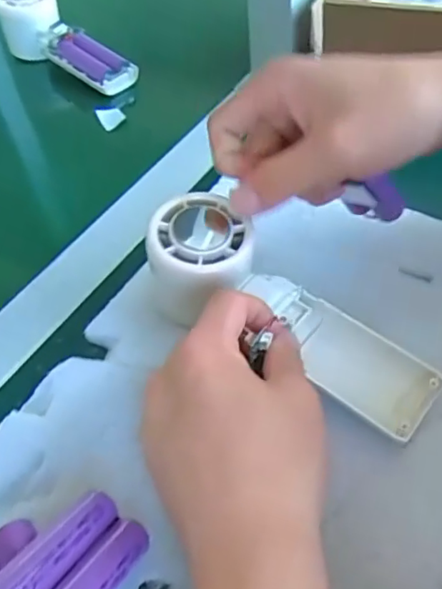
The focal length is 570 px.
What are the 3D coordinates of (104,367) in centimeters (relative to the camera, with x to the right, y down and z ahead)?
(-6.2, 3.9, 30.6)

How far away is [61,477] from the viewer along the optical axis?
0.887 ft

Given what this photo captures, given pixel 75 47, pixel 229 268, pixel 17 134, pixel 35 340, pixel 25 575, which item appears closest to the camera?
pixel 25 575

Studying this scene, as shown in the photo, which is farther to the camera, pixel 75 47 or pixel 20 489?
pixel 75 47

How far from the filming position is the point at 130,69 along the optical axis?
1.701 ft

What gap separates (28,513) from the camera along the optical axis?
0.856 ft

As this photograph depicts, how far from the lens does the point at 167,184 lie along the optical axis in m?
0.411

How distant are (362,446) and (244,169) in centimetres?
14.5

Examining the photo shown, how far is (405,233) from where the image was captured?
0.348m

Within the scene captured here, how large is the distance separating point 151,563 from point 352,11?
0.390m

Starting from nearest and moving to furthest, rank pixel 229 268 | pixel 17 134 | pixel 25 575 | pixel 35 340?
pixel 25 575, pixel 229 268, pixel 35 340, pixel 17 134

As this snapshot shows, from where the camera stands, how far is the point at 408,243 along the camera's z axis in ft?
1.131

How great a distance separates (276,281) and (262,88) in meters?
0.099

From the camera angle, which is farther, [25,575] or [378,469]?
[378,469]

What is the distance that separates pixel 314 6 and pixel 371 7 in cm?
4.9

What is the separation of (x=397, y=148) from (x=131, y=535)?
20.2cm

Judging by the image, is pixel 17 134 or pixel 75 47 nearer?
pixel 75 47

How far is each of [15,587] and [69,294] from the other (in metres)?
0.194

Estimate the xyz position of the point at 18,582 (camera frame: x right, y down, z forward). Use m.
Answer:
(-0.071, 0.101, 0.200)

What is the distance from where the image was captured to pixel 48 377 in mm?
309

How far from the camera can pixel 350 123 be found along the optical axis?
0.246 meters

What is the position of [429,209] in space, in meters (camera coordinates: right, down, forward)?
(0.132, -0.054, 0.363)

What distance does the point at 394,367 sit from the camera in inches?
11.31
